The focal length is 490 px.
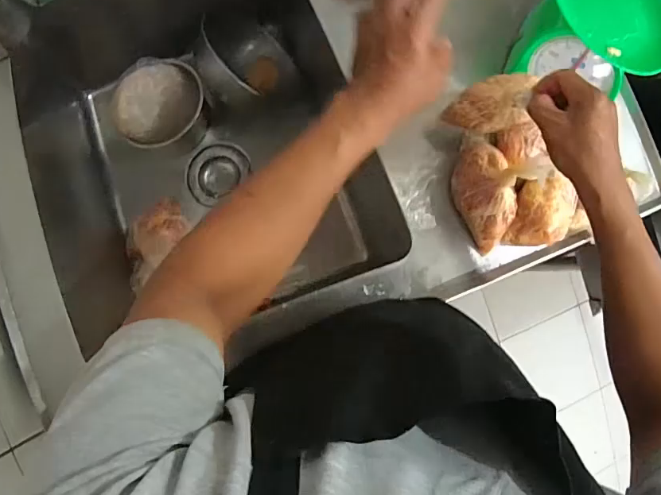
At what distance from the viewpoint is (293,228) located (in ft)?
1.285

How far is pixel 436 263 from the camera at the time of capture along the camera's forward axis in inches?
21.31

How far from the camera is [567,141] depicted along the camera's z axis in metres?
0.356

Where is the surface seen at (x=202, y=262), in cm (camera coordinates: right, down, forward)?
(-9.3, 1.1, 34.8)

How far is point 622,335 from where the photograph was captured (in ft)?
1.173

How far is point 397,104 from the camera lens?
1.296 ft

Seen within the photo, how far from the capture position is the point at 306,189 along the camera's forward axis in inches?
15.34

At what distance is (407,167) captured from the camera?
1.799ft

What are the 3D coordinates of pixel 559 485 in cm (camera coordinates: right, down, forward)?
(12.5, 12.9, 22.4)

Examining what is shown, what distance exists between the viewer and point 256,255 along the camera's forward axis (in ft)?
1.228

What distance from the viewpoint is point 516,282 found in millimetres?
1419

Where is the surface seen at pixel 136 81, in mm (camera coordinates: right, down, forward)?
(-295, -256, 678)
